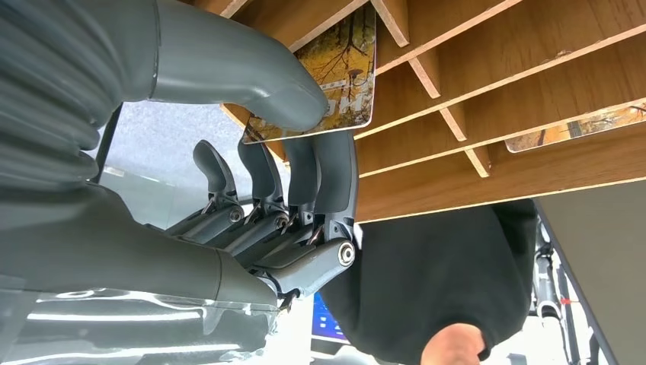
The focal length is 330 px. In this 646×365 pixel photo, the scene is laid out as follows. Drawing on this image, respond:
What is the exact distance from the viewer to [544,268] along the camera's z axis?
5.562 ft

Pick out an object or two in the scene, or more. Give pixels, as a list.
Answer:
- card (338, 87)
- wooden divider box (487, 91)

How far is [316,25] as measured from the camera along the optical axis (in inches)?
4.42
